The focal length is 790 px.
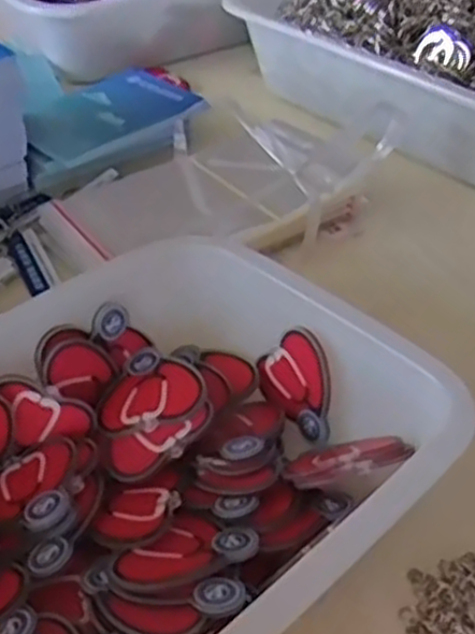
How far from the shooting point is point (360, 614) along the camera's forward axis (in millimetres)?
319

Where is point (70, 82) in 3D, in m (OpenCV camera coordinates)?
(-0.148, -0.208, 0.694)

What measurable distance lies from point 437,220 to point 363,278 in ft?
0.289

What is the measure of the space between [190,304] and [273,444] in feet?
0.308

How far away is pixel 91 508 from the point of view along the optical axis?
0.330m

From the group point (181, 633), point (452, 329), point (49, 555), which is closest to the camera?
point (181, 633)

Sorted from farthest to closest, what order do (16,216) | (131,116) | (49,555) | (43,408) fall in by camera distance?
(131,116) → (16,216) → (43,408) → (49,555)

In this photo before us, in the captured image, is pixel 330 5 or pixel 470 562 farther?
pixel 330 5

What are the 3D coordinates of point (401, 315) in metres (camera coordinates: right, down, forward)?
(0.097, -0.001, 0.474)

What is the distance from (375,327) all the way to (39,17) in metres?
0.437

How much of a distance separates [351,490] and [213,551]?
6.9 centimetres

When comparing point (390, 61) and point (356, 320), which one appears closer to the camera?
point (356, 320)

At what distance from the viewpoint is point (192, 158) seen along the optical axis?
57.0cm

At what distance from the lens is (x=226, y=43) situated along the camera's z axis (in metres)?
0.715

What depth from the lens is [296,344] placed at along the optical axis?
0.375 meters

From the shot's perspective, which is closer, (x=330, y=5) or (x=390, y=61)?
(x=390, y=61)

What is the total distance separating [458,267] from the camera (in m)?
0.515

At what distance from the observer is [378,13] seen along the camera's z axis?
59.5cm

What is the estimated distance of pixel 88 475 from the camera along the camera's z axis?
1.115 feet

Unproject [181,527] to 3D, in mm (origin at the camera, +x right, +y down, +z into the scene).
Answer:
(-23, 86, 325)

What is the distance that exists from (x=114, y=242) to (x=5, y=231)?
0.082 metres

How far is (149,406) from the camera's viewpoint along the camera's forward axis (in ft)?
1.188

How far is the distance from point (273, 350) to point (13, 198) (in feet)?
0.788
